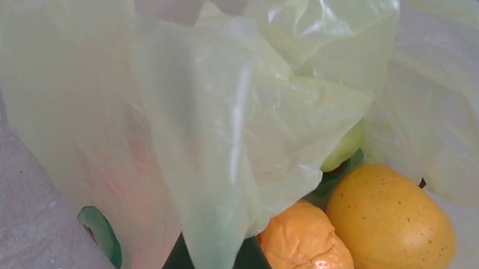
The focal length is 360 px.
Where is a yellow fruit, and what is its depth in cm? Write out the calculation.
Location: (398, 235)
Endpoints: (354, 263), (425, 192)
Size in pixels = √((425 - 354)² + (263 - 192)²) = 100 px
Physical size ≈ 6.4 cm
Depth = focal length · physical size / size in pixels = 360 · 6.4 / 100 = 23.0 cm
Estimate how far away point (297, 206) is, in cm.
22.3
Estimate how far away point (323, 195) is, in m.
0.268
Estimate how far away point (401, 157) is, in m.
0.280
